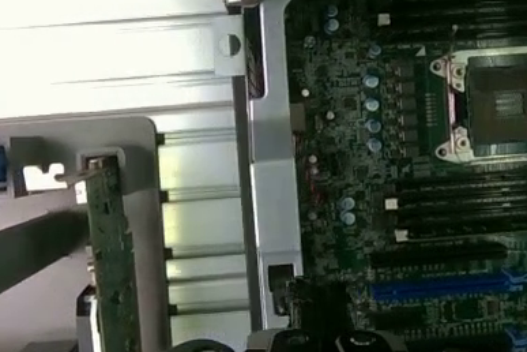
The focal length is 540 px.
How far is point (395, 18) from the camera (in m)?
0.346
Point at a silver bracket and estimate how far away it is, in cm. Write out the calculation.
Location: (228, 27)
Endpoints: (228, 15), (230, 75)
Size in the image = sqrt((230 - 228)^2 + (75 - 15)^2) = 60 px
Actual size: about 2.4 cm
Depth = focal length * actual size / size in the image = 540 * 2.4 / 60 = 21.6 cm
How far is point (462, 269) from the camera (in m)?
0.355
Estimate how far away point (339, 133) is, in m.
0.352
